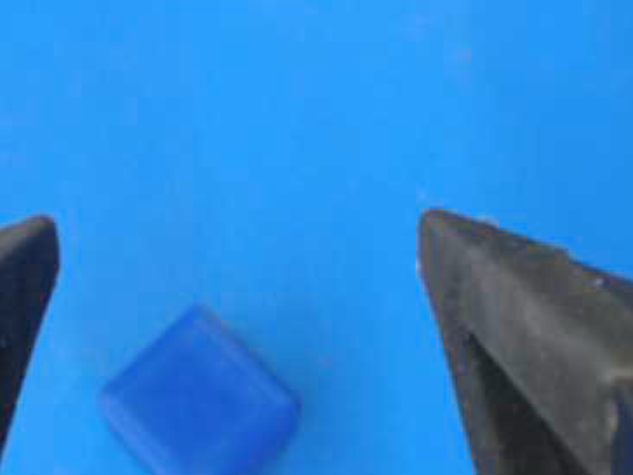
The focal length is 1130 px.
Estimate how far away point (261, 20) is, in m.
0.37
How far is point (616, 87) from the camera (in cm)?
36.0
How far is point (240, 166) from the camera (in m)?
0.35
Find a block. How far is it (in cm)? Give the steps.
Location: (200, 430)
Edges: (143, 351), (259, 473)
Size in the image = √((259 − 143)² + (473 − 351)²) = 168 px
Actual size ≈ 4.2 cm
Distance = focal length × actual size / size in the image = 1130 × 4.2 / 168 = 28.2 cm
